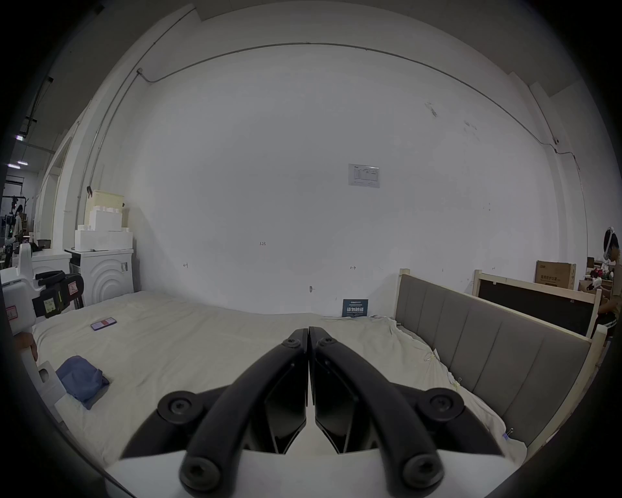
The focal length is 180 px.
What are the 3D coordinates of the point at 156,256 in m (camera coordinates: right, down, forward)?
(-1.338, 0.061, 1.230)

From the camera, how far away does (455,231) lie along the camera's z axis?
47.03 inches

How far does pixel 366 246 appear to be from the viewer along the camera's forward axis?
121.0 cm

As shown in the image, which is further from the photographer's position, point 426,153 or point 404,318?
point 426,153

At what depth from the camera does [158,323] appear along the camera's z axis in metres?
0.719

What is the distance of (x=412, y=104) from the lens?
1173 mm

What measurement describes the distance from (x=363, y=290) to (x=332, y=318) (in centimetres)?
29.0

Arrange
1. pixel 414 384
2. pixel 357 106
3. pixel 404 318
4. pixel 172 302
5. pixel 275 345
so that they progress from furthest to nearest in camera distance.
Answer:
pixel 357 106 > pixel 172 302 > pixel 404 318 > pixel 275 345 > pixel 414 384

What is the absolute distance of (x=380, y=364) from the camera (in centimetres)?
59.8

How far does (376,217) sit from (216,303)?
131.9cm

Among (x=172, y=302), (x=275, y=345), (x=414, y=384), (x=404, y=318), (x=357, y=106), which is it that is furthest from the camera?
(x=357, y=106)

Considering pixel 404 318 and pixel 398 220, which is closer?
pixel 404 318

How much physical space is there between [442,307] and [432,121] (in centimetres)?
161.6

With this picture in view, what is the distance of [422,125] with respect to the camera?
1.176m

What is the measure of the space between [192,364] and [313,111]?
5.633 feet

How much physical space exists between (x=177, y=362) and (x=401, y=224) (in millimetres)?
1479

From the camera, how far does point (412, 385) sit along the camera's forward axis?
44.4cm

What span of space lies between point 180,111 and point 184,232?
1.283 meters

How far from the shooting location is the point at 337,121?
3.883 feet

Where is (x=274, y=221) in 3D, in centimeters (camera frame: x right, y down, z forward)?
(-24.9, -19.0, 121.1)

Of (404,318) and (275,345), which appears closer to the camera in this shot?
(275,345)

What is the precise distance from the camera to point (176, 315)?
2.844 ft

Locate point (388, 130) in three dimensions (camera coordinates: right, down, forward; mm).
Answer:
(611, -948, 1183)
